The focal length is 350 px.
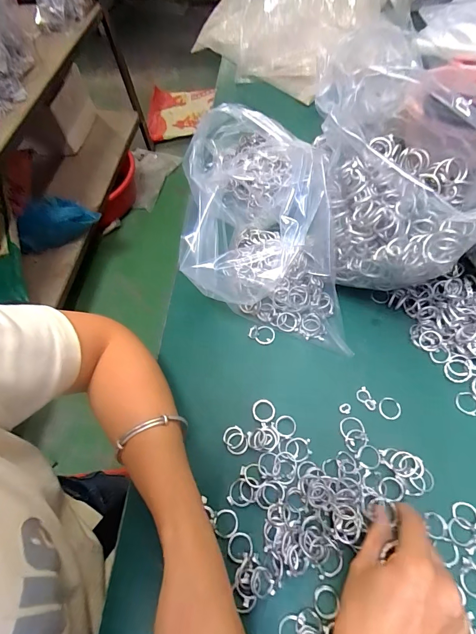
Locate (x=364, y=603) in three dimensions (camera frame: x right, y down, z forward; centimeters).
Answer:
(7.9, 17.9, 21.6)

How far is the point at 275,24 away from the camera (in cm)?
56.5

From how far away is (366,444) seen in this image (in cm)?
32.2

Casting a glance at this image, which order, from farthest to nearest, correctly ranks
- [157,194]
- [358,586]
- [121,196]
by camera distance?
[157,194] > [121,196] > [358,586]

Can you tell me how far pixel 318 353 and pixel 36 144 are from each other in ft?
4.463

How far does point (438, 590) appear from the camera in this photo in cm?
20.6

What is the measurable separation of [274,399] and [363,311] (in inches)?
5.70

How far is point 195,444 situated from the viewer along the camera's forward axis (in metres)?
0.330

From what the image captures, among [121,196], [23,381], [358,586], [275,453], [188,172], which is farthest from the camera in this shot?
[121,196]

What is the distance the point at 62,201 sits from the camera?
3.729 ft

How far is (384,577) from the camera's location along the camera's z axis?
21.9 cm

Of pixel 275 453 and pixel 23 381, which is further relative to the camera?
pixel 275 453

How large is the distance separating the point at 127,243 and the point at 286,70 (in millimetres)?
916

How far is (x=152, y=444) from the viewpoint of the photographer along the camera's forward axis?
0.275 metres

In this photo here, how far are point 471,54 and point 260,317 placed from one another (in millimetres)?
457

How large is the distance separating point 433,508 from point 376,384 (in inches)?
4.45

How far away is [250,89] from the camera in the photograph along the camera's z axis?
2.110 feet

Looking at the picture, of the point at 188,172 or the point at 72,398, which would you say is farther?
the point at 72,398

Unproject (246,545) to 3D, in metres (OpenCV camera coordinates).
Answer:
(0.007, 0.191, 0.288)

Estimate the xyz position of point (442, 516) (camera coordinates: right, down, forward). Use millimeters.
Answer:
(172, 168, 290)

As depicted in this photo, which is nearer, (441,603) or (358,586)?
(441,603)

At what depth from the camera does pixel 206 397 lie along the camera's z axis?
35.4cm

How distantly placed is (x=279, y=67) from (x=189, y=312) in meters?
0.515
